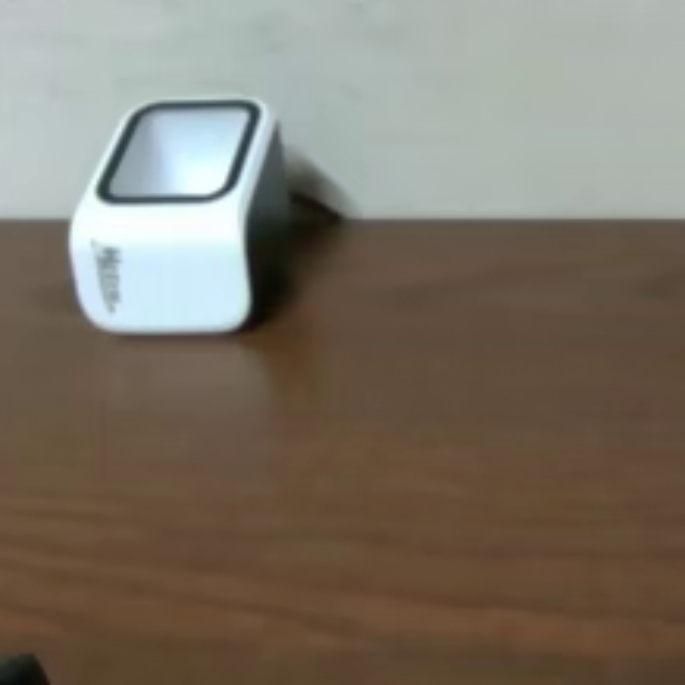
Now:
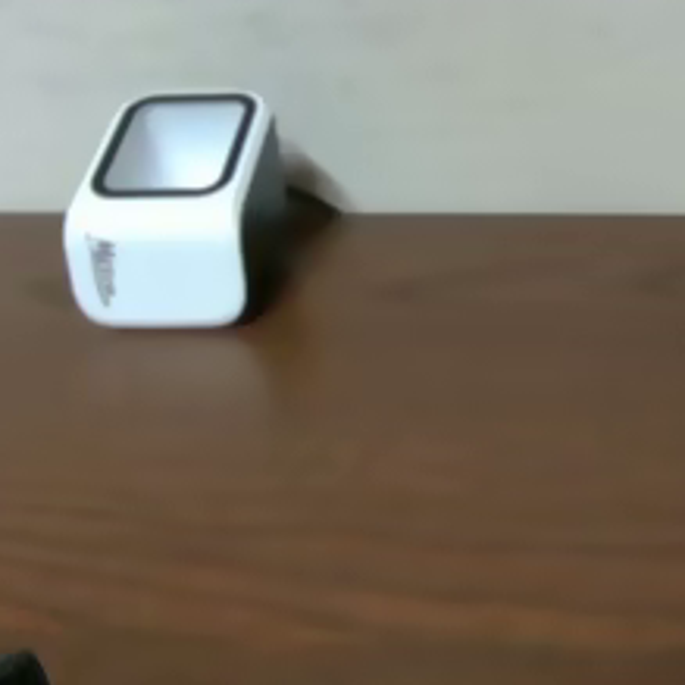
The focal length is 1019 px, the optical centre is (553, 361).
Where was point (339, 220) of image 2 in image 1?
[342, 225]
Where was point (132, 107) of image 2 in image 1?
[137, 114]
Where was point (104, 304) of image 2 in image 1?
[109, 311]
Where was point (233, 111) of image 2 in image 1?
[237, 117]
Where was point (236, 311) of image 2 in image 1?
[240, 317]
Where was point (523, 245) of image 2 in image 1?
[526, 250]
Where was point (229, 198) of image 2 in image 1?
[234, 204]
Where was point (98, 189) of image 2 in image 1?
[103, 195]
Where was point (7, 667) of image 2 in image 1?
on the gripper
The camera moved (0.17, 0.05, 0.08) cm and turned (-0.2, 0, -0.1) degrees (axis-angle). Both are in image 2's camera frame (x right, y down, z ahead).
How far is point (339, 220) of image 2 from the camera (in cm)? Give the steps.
Match in image 1: (342, 225)
Lens distortion: small
Corrected for the turn = (342, 225) rotated by (0.2, 0, 0.1) degrees = (342, 221)
Parallax in x = 342 - 339 = 3 px, too small to triangulate
Estimated depth ≈ 61.1 cm
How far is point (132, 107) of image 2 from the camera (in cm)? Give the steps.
Match in image 1: (137, 114)
Lens distortion: small
Corrected for the turn = (137, 114) rotated by (0.2, 0, 0.1) degrees = (137, 110)
Parallax in x = 137 - 132 = 5 px, too small to triangulate
Estimated depth ≈ 52.5 cm
